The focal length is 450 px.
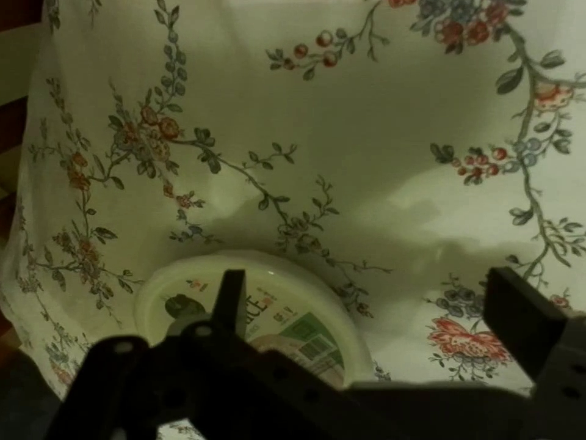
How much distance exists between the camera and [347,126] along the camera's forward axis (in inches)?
6.89

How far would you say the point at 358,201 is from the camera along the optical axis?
192mm

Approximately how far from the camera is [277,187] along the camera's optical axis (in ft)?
0.67

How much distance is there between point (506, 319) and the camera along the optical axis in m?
0.15

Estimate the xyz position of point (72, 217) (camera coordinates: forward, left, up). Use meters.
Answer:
(0.278, 0.137, 0.002)

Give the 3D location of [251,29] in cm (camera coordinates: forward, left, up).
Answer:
(16.6, 1.6, 7.1)

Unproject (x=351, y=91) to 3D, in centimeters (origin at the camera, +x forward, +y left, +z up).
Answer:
(16.7, -2.2, 4.8)

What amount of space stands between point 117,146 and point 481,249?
179 millimetres

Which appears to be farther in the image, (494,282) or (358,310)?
(358,310)

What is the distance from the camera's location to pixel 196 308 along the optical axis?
0.24 m

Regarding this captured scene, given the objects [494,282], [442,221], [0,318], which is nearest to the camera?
[494,282]

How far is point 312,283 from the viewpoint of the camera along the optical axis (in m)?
0.21

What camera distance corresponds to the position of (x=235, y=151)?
0.20 metres

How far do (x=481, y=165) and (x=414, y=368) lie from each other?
0.12m

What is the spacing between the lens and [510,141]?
0.514 feet

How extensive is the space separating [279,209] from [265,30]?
7.9 cm

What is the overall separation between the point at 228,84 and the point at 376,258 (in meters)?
0.10

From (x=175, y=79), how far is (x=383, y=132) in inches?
3.58

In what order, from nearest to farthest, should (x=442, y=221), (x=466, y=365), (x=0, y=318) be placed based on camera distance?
(x=442, y=221) → (x=466, y=365) → (x=0, y=318)

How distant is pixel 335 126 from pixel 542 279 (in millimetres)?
104

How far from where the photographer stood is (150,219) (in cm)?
24.5

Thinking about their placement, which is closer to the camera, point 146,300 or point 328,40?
point 328,40
